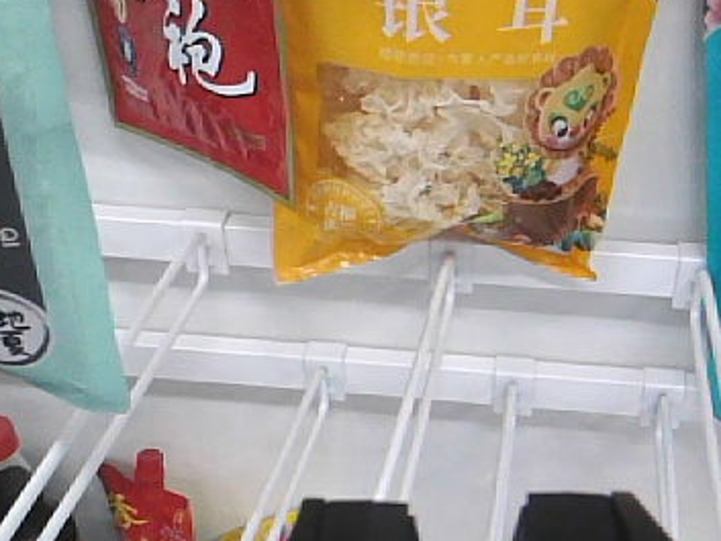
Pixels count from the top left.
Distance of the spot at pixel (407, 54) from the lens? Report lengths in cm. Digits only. 45
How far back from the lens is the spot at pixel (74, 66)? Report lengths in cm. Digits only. 57
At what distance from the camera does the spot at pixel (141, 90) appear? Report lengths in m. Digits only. 0.54
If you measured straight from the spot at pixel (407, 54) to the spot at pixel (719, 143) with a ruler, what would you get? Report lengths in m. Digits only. 0.17
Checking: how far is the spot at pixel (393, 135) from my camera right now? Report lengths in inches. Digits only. 19
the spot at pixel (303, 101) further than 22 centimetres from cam Yes.
